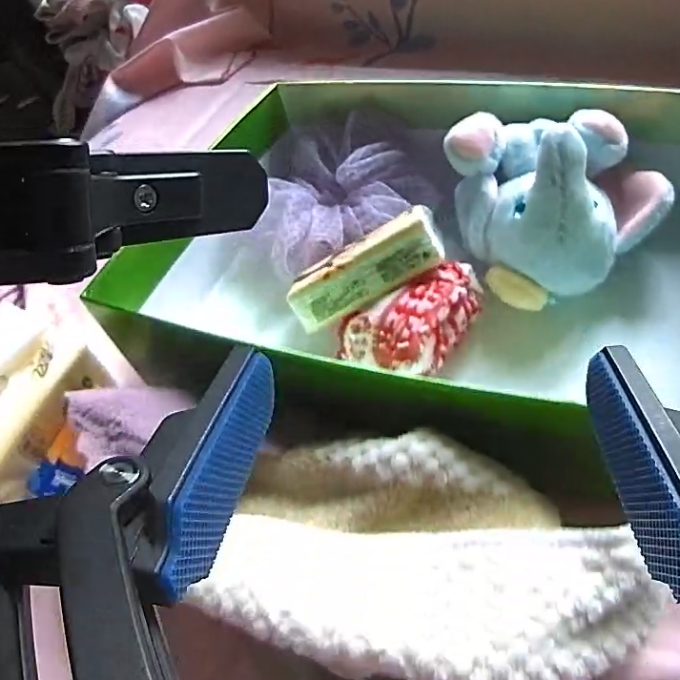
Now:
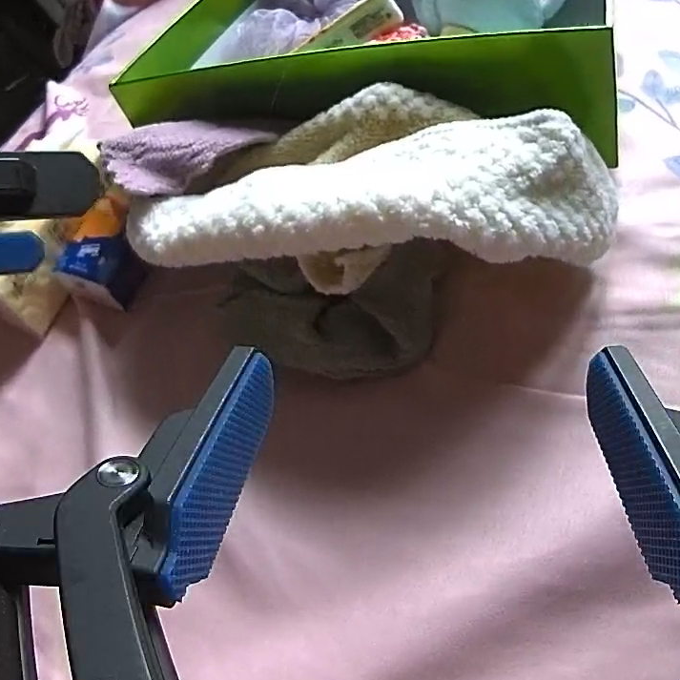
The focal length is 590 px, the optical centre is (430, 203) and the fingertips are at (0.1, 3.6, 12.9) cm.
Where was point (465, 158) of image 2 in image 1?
[515, 602]
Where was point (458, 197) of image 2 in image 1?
[502, 662]
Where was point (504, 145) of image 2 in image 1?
[564, 580]
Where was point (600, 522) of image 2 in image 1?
out of view
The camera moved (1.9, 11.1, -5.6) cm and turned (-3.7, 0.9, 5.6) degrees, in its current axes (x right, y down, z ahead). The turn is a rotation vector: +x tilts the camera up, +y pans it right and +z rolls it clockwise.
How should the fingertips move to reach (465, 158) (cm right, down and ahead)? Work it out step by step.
In image 1: (515, 602)
Lens distortion: too large to triangulate
Depth by eye ~ 19.5 cm
Right of the camera = (x - centre x) * depth / focal length = (465 - 430) * 19.5 / 590 = 1.2 cm
Down from the camera = (y - centre y) * depth / focal length = (158 - 203) * 19.5 / 590 = -1.5 cm
Offset = (right, down, depth) - fingertips = (1.2, -1.5, 19.5) - (0.1, 3.6, 12.9) = (1.1, -5.1, 6.6) cm
Between the fingers? no
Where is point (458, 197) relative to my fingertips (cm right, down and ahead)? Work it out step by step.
In image 1: (502, 662)
Lens distortion: too large to triangulate
Depth by eye ~ 18.2 cm
Right of the camera = (x - centre x) * depth / focal length = (458 - 430) * 18.2 / 590 = 0.9 cm
Down from the camera = (y - centre y) * depth / focal length = (197 - 203) * 18.2 / 590 = -0.2 cm
Offset = (right, down, depth) - fingertips = (0.9, -0.2, 18.2) - (0.1, 3.6, 12.9) = (0.8, -3.8, 5.3) cm
Between the fingers? no
